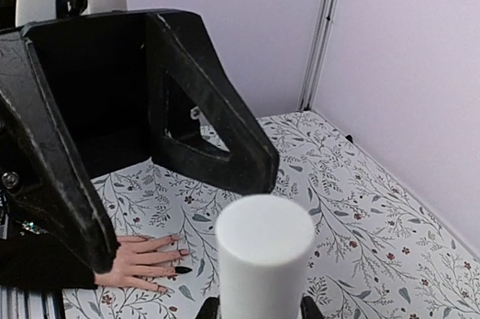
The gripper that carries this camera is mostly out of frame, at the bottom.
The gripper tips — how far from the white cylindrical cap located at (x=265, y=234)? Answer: About 0.063m
